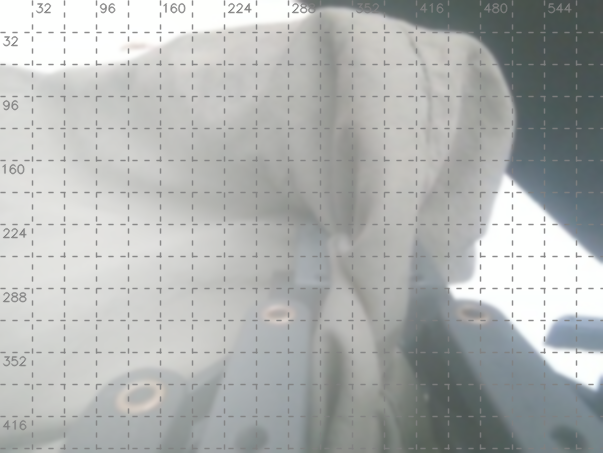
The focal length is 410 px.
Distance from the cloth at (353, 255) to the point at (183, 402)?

The actual distance between the point at (183, 402) and the cloth at (353, 255) is close to 1.6 inches.

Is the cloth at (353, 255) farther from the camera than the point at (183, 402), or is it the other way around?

Of the two, the cloth at (353, 255) and the point at (183, 402), the farther is the cloth at (353, 255).

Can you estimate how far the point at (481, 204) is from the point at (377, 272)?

The point at (377, 272) and the point at (481, 204) sit about 1.7 inches from each other.

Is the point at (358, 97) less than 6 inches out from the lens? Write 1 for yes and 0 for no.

1

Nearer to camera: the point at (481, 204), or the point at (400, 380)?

Looking at the point at (481, 204) and the point at (400, 380), what sits nearer the lens is the point at (400, 380).

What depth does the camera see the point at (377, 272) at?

The point at (377, 272) sits 3.0 inches from the camera.

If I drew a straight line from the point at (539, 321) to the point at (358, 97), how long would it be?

Going straight from the point at (539, 321) to the point at (358, 97) covers 11.3 inches.

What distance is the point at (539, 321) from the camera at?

Relative to the camera, the point at (539, 321) sits at a depth of 11.7 inches.

